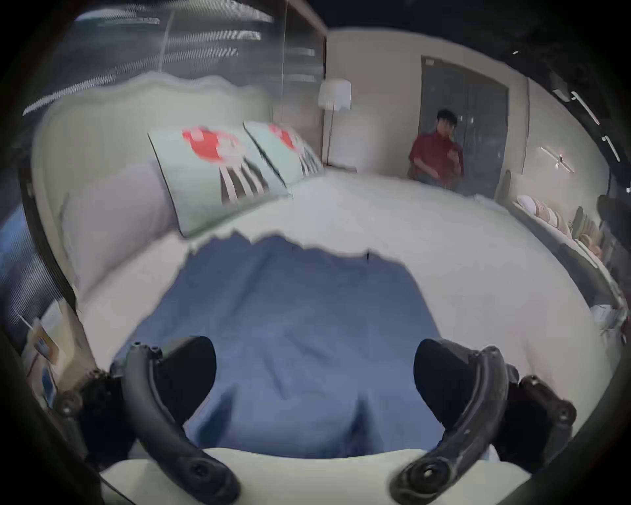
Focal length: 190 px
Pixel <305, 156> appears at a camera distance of 35 inches.
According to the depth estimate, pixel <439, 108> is 66 inches from the camera.
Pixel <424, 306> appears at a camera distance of 9 inches.
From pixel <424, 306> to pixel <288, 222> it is 14 inches.
